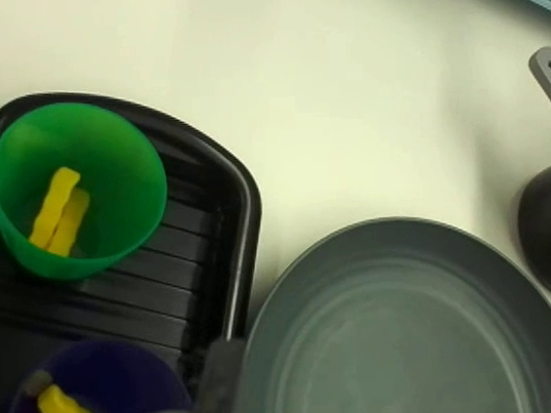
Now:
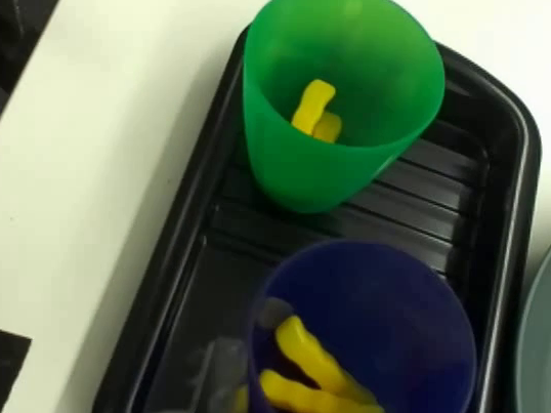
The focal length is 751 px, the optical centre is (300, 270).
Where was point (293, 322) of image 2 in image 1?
[52, 389]
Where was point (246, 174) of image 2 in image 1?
[5, 248]
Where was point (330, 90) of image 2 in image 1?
[75, 176]
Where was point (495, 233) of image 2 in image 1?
[225, 284]
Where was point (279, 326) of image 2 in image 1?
[40, 394]
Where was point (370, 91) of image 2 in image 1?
[111, 178]
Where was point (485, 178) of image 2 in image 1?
[220, 230]
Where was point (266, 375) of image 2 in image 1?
out of view
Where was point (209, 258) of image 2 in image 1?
out of view
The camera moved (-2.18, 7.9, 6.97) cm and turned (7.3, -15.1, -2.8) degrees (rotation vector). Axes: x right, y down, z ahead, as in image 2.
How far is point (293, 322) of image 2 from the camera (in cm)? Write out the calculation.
Match in image 1: (52, 389)
Lens distortion: small
Corrected for the turn = (52, 389) rotated by (-7.3, 15.1, 2.8) degrees = (247, 474)
Disparity in y = 474 - 322 = 152 px
Pixels from centre = 474 - 270 = 204 px
Depth = (focal length * move down - pixels from centre * move ahead) / disparity = (751 * 7.9 - 204 * 6.97) / 152 = (5932.9 - 1421.88) / 152 = 4511.02 / 152 = 29.7 cm
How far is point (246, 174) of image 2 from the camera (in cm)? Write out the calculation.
Match in image 1: (5, 248)
Lens distortion: small
Corrected for the turn = (5, 248) rotated by (-7.3, 15.1, 2.8) degrees = (215, 334)
Disparity in y = 334 - 174 = 160 px
Pixels from centre = 334 - 270 = 64 px
Depth = (focal length * move down - pixels from centre * move ahead) / disparity = (751 * 7.9 - 64 * 6.97) / 160 = (5932.9 - 446.08) / 160 = 5486.82 / 160 = 34.3 cm
